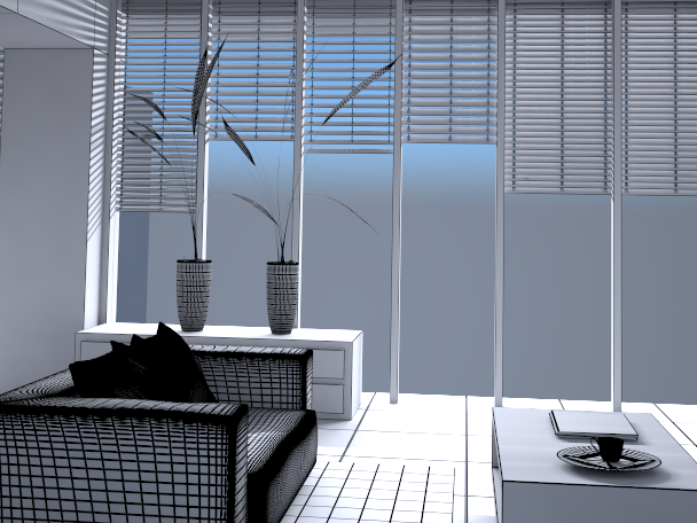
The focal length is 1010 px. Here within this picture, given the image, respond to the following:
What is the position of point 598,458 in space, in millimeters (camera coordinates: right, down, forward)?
(819, 636, 3402)

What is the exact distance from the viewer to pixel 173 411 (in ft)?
10.8

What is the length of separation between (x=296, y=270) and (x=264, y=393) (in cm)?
164

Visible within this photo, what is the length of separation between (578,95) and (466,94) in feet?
2.36

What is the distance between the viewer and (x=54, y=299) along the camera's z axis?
21.3ft

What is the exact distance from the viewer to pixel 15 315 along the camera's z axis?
6514mm

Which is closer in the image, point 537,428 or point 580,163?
point 537,428

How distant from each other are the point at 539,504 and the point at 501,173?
3494 mm

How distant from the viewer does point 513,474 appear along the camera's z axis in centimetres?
324

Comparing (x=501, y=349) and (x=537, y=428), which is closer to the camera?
(x=537, y=428)

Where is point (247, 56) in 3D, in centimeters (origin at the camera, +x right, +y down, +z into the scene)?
(-68, -137, 667)

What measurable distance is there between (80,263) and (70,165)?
625 millimetres

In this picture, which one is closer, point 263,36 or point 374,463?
point 374,463

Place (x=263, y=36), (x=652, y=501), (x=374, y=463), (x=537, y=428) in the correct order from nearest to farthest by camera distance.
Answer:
(x=652, y=501), (x=537, y=428), (x=374, y=463), (x=263, y=36)

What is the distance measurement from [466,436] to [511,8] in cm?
274

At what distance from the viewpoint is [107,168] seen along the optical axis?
668 cm

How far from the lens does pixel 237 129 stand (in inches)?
263

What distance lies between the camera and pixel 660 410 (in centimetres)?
648

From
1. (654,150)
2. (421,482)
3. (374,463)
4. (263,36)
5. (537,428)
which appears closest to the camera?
(537,428)

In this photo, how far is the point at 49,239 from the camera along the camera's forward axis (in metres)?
6.47

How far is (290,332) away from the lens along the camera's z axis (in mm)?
6265

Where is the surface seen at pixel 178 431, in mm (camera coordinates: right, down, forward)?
(-538, 532, 3275)

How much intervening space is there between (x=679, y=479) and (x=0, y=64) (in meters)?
5.45
